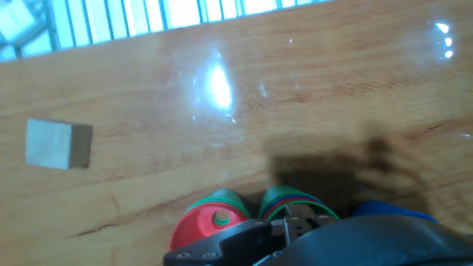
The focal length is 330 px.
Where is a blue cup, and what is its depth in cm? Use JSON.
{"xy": [372, 207], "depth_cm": 37.8}
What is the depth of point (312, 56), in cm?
40.8
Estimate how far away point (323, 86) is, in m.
0.409
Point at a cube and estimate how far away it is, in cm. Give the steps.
Location: (58, 139)
Opposite edges: (55, 168), (60, 121)
Size in the image = sqrt((60 - 55)**2 + (168 - 121)**2) = 47 px
Real size ~ 5.1 cm
Depth = focal length * real size / size in the image = 330 * 5.1 / 47 = 35.8 cm
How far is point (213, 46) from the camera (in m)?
0.406
